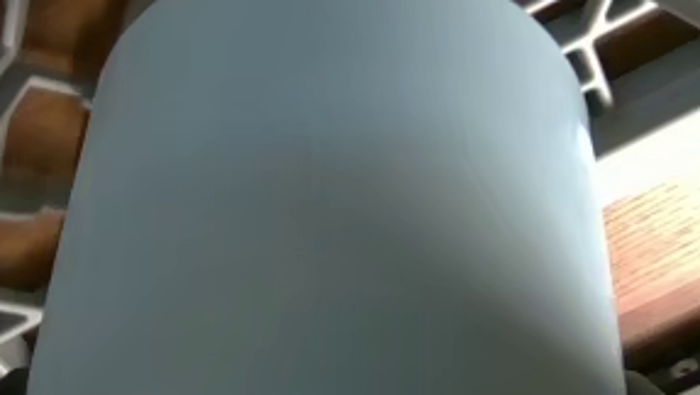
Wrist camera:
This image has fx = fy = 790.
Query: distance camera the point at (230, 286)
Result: Looks like 70 millimetres.
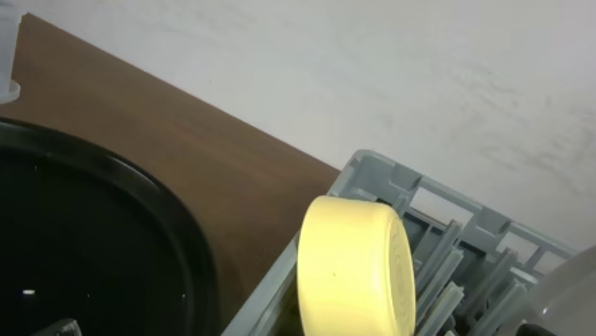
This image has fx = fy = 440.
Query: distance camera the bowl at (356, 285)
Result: Looks like 240 millimetres.
